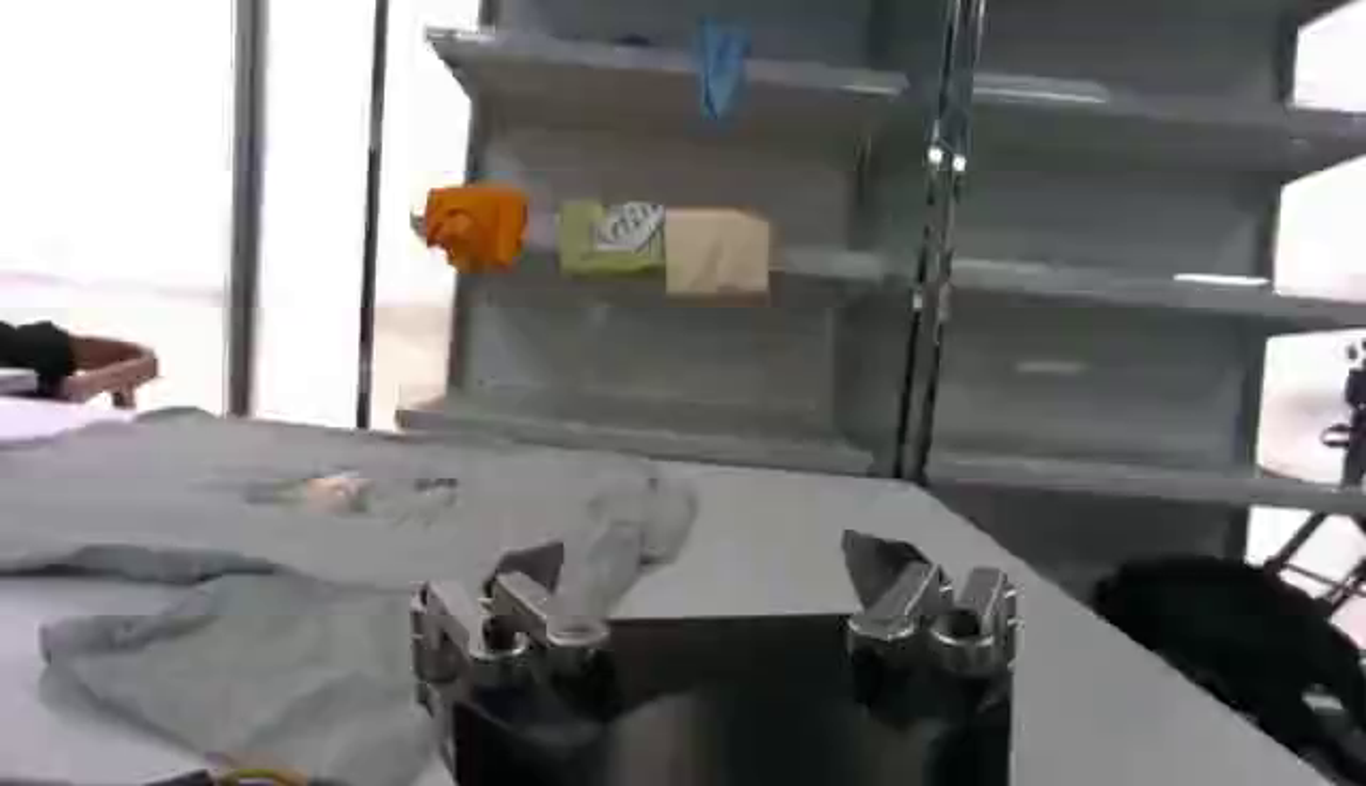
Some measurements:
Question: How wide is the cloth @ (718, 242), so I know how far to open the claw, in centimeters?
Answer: roughly 18.6 centimeters

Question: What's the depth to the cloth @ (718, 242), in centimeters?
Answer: roughly 128.6 centimeters

